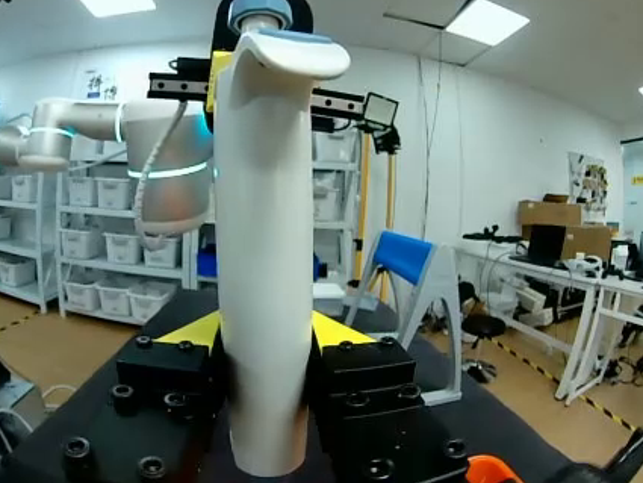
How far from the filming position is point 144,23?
2.000 metres

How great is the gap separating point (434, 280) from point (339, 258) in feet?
7.738

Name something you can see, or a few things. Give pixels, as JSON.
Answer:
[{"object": "white plastic pipette", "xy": [262, 221]}]

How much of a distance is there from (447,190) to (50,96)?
424.3 centimetres

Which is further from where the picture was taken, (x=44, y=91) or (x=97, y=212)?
(x=44, y=91)

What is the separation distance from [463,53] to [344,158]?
6.118 feet

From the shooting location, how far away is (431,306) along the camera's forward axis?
9.914 ft

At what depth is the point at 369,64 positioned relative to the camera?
2.710 metres

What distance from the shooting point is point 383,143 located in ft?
7.919

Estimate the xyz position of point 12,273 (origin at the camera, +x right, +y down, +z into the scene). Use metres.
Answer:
(-2.799, 0.434, 1.914)

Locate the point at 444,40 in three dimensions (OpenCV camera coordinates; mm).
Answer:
(1245, -1808, 2417)

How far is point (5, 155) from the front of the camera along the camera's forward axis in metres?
0.487

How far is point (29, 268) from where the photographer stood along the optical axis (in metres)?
2.137

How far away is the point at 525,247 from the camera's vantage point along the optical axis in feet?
7.125

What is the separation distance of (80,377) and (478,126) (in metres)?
4.019

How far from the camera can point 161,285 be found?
7.621ft

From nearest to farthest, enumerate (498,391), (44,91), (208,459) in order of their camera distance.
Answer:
(208,459) → (498,391) → (44,91)

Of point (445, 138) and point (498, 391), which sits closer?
point (498, 391)
